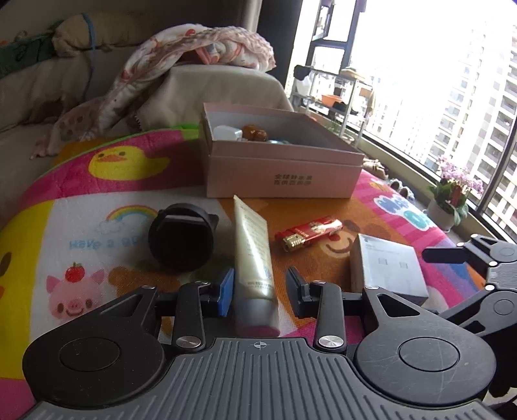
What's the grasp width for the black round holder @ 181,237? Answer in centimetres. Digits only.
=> 4.8
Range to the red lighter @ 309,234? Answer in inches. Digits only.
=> 9.1
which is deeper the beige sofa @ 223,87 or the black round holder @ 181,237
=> beige sofa
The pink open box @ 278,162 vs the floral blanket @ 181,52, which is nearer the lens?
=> pink open box
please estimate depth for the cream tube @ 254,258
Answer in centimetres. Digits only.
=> 15.0
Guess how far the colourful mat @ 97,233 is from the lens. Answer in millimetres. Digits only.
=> 187
